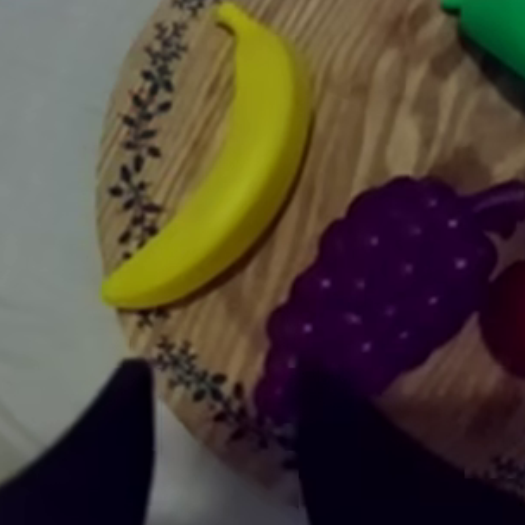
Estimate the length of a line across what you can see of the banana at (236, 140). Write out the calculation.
Physical size ≈ 13.3 cm
Edges: (170, 301), (279, 37)
Apparent size = √((279 - 170)² + (301 - 37)²) = 286 px
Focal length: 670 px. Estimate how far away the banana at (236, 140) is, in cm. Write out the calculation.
Distance from the camera = focal length · physical size / apparent size = 670 · 13.3 / 286 = 31.2 cm
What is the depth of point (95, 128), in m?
0.362
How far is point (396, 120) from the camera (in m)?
0.304
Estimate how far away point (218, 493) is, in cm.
31.2
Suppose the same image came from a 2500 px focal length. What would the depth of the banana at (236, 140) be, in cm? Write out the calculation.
Distance from the camera = focal length · physical size / apparent size = 2500 · 13.3 / 286 = 116.3 cm
